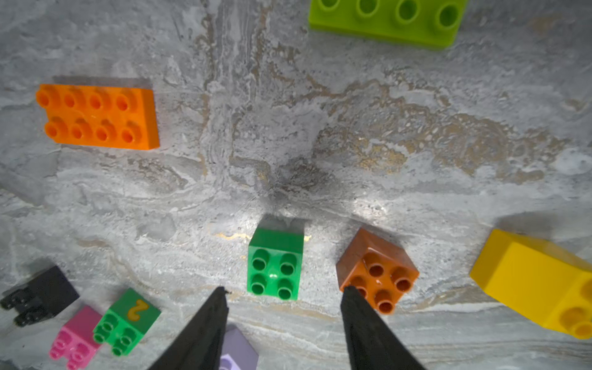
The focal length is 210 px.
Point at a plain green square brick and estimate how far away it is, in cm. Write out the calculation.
Position in the image: (275, 263)
Edge pixels: (247, 260), (301, 266)
Size in the image = sqrt((301 - 247)**2 + (266 - 260)**2) = 54 px
Physical size ~ 3.0 cm
Distance from the camera = focal length * physical size / size in the image = 210 * 3.0 / 54 = 11.7 cm
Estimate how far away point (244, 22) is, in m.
0.107
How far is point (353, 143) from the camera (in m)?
0.116
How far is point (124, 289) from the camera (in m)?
0.168
